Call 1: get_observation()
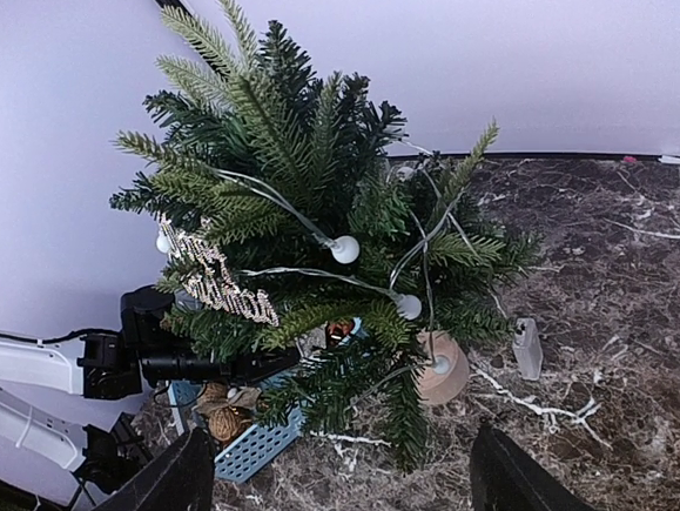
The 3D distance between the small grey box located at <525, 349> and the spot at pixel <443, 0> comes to forty-six centimetres.
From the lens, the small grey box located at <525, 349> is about thirty-four centimetres away.
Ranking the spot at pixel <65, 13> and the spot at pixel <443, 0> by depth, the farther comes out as the spot at pixel <65, 13>.
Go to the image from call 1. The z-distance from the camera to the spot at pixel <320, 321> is nineteen centimetres.
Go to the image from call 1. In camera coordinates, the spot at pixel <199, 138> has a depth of twenty-three centimetres.
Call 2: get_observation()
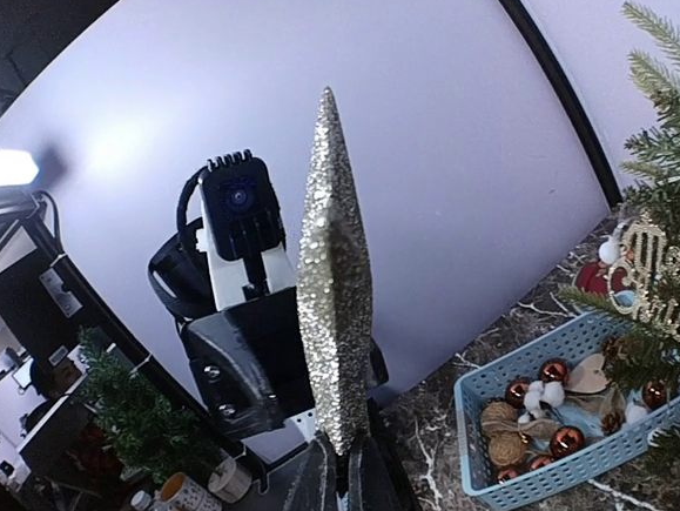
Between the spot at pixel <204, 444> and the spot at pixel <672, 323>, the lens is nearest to the spot at pixel <672, 323>.
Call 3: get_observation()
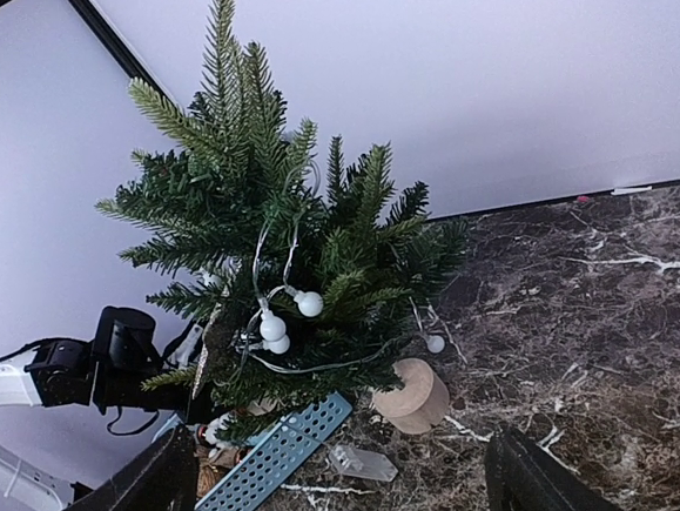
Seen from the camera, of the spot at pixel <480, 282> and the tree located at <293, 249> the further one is the spot at pixel <480, 282>.
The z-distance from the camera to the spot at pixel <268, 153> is twenty-seven centimetres.
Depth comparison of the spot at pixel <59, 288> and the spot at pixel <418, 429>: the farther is the spot at pixel <59, 288>.
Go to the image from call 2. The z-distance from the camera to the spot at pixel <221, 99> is sixty-three centimetres.
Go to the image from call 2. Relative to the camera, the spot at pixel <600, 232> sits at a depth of seventy-three centimetres.
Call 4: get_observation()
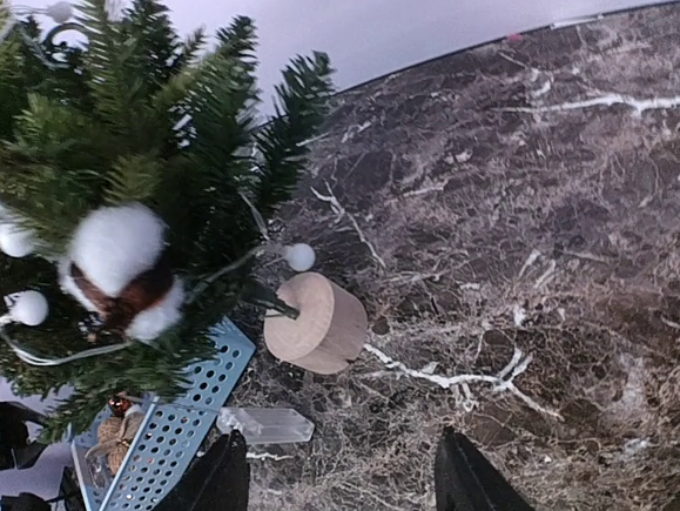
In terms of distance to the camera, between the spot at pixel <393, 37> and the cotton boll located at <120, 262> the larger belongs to the spot at pixel <393, 37>.
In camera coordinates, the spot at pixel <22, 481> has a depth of fifty-three centimetres.
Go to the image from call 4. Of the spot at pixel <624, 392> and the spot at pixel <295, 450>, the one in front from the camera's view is the spot at pixel <624, 392>.
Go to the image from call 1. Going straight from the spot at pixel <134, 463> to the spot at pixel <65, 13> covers eighty-three centimetres.
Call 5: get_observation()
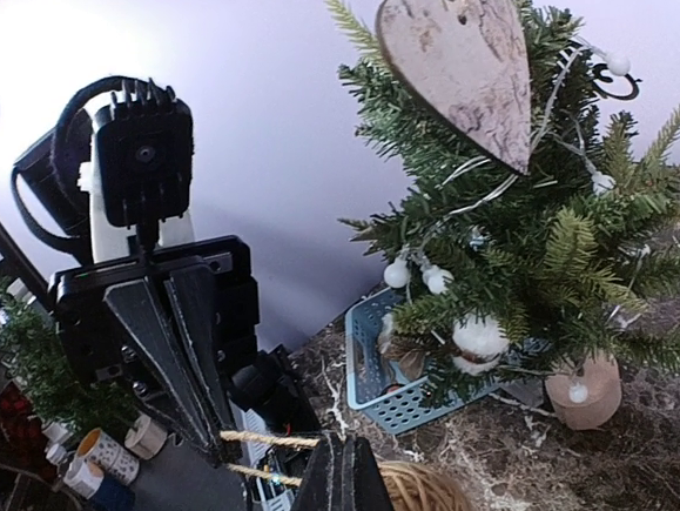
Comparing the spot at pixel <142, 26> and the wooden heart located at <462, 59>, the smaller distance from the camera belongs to the wooden heart located at <462, 59>.
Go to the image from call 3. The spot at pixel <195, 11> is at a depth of sixty-three centimetres.
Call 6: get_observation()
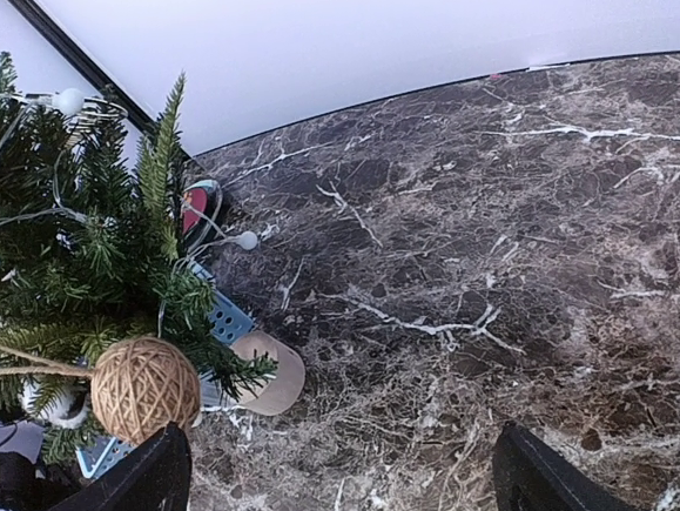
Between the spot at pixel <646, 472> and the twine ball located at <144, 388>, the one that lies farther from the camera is the spot at pixel <646, 472>.
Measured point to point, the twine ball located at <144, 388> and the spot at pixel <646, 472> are thirty-two centimetres apart.
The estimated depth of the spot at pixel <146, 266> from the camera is twenty centimetres.
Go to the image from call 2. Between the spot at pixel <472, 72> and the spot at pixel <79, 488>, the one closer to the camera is the spot at pixel <472, 72>.
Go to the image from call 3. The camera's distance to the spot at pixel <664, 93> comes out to thirty-seven centimetres.
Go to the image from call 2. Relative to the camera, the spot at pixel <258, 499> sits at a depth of seventy-one centimetres.
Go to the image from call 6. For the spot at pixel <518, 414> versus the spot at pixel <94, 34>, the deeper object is the spot at pixel <94, 34>.
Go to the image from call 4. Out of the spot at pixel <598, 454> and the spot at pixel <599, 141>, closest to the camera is the spot at pixel <598, 454>.
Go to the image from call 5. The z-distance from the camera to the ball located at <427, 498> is eleven centimetres.
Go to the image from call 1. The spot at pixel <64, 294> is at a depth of sixty-three centimetres.
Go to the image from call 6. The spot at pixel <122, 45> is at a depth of sixty-six centimetres.
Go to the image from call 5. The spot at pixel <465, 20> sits twelve centimetres from the camera.
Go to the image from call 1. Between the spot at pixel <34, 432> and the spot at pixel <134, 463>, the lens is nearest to the spot at pixel <34, 432>.
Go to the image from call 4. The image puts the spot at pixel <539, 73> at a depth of thirty-four centimetres.
